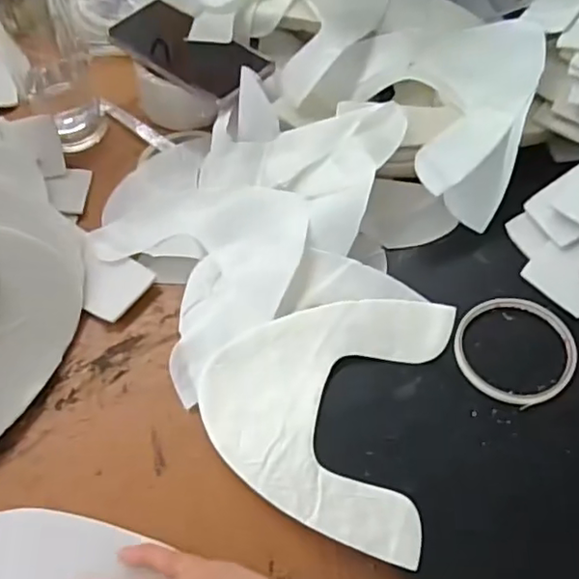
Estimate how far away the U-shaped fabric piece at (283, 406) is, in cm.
43.5
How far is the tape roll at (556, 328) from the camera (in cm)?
44.8
